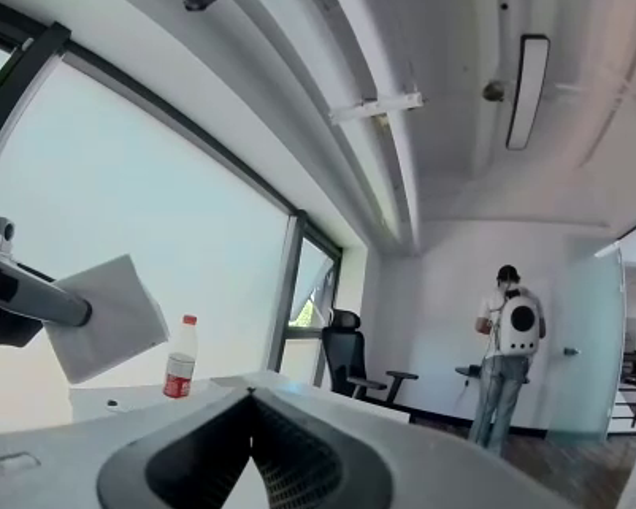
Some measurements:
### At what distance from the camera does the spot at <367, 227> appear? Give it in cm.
246.8

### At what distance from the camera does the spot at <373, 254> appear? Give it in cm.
277.9

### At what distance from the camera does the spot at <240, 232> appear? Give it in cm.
131.9

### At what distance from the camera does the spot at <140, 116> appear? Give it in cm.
73.6

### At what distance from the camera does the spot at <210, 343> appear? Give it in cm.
112.3

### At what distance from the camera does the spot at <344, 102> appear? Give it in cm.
103.9

